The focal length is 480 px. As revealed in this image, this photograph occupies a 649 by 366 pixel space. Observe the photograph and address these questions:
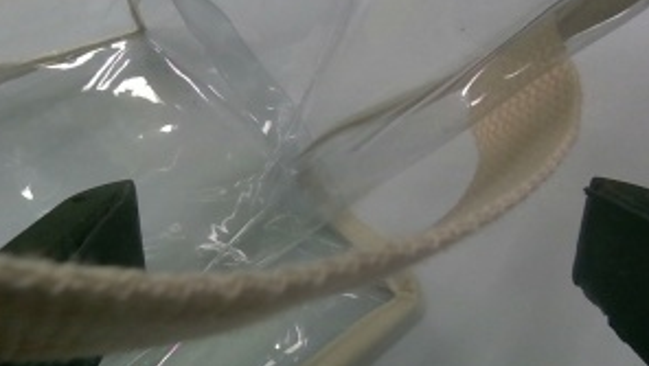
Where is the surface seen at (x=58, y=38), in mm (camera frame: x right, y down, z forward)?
(-168, -91, 291)

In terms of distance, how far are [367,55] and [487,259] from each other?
0.153m

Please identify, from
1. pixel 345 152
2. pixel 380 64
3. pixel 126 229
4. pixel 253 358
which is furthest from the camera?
pixel 380 64

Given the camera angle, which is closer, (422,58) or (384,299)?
(384,299)

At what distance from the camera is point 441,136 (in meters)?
0.238

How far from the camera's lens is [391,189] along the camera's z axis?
0.218m

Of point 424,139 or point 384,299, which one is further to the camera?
point 424,139

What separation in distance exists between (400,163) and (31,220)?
0.537 ft

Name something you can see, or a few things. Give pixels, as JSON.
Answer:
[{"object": "handle strap", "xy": [174, 286]}]

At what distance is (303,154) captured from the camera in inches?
9.07

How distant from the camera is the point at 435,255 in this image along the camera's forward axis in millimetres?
189

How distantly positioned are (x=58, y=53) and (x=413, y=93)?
20.6cm

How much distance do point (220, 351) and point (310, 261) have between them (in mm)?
46

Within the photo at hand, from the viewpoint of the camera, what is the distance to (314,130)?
0.243 meters

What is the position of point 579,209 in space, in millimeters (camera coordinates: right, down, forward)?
(113, 12, 215)

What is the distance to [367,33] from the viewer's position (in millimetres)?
310

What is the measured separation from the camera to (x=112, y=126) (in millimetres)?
237

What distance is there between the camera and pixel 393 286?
0.579 ft
